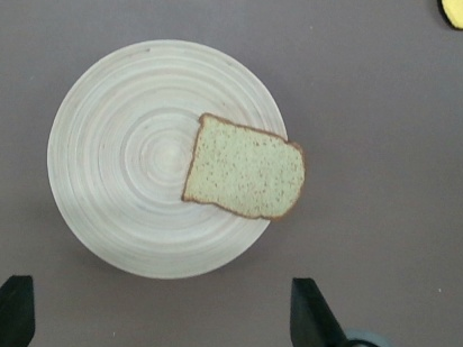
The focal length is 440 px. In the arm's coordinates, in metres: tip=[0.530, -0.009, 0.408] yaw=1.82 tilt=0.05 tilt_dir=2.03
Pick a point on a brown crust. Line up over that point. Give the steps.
Brown crust: at (184, 198)
Going straight down, the gripper lands at: (168, 145)
Gap right in the image ≈ 0.019 m
Gap up in the image ≈ -0.065 m
Image right, in the arm's axes = (cos(yaw), sin(yaw)) = (cos(1.82), sin(1.82)) = (-0.247, 0.969)
Image up, in the arm's axes = (-sin(yaw), cos(yaw)) = (-0.969, -0.247)
Move = gap right × image right + gap up × image up = 0.019 × (-0.247, 0.969) + (-0.065) × (-0.969, -0.247) = (0.058, 0.034) m
Goal = tip + move = (0.530, -0.009) + (0.058, 0.034) = (0.588, 0.025) m
Distance to move = √(0.058² + 0.034²) = 0.067 m
Lined up before moving (within 0.02 m)? 0.067 ≥ 0.02, so no
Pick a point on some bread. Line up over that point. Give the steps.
Bread: at (247, 172)
Going straight down, the gripper lands at: (168, 145)
Gap right in the image ≈ 0.096 m
Gap up in the image ≈ -0.031 m
Image right, in the arm's axes = (cos(yaw), sin(yaw)) = (cos(1.82), sin(1.82)) = (-0.247, 0.969)
Image up, in the arm's axes = (-sin(yaw), cos(yaw)) = (-0.969, -0.247)
Move = gap right × image right + gap up × image up = 0.096 × (-0.247, 0.969) + (-0.031) × (-0.969, -0.247) = (0.006, 0.101) m
Goal = tip + move = (0.530, -0.009) + (0.006, 0.101) = (0.536, 0.092) m
Distance to move = √(0.006² + 0.101²) = 0.101 m
Lined up before moving (within 0.02 m)? 0.101 ≥ 0.02, so no
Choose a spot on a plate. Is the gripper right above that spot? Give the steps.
Plate: at (125, 128)
Going straight down, the gripper lands at: (168, 145)
Gap right in the image ≈ -0.056 m
Gap up in the image ≈ 0.024 m
Image right, in the arm's axes = (cos(yaw), sin(yaw)) = (cos(1.82), sin(1.82)) = (-0.247, 0.969)
Image up, in the arm's axes = (-sin(yaw), cos(yaw)) = (-0.969, -0.247)
Move = gap right × image right + gap up × image up = -0.056 × (-0.247, 0.969) + 0.024 × (-0.969, -0.247) = (-0.009, -0.060) m
Goal = tip + move = (0.530, -0.009) + (-0.009, -0.060) = (0.521, -0.069) m
Distance to move = √((-0.009)² + (-0.060)²) = 0.061 m
Lined up (within 0.02 m)? 0.061 ≥ 0.02, so no
